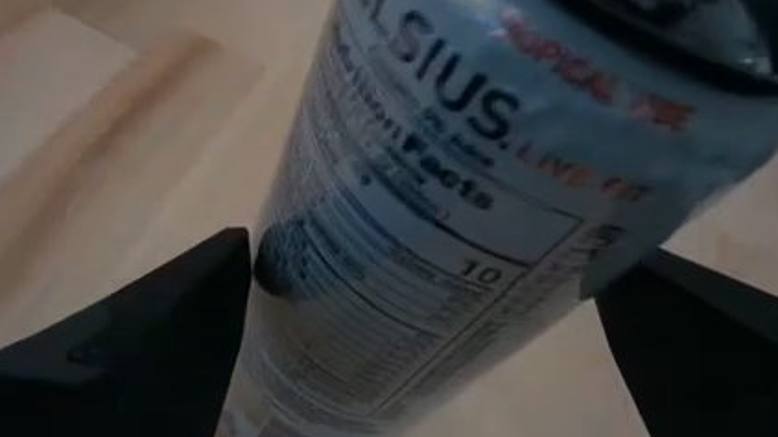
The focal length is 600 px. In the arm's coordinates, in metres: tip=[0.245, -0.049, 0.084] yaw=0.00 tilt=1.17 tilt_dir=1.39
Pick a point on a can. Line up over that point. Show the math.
Can: at (587, 43)
Going straight down, the gripper lands at: (435, 263)
Offset right in the picture ≈ -0.017 m (measured parallel to the ground, though from here the point appears right of the landing spot)
Offset up in the picture ≈ -0.021 m (measured parallel to the ground, though from here the point appears above the landing spot)
Picture right, in the arm's axes = (cos(yaw), sin(yaw)) = (cos(0.00), sin(0.00)) = (1.000, 0.000)
Picture up, in the arm's axes = (-sin(yaw), cos(yaw)) = (0.000, 1.000)
Move = offset right × picture right + offset up × picture up = -0.017 × (1.000, 0.000) + (-0.021) × (0.000, 1.000) = (-0.017, -0.021) m
New position = tip + move = (0.245, -0.049) + (-0.017, -0.021) = (0.228, -0.070) m
Distance to move = √((-0.017)² + (-0.021)²) = 0.027 m
Lined up to begin with (within 0.02 m)? 0.027 ≥ 0.02, so no
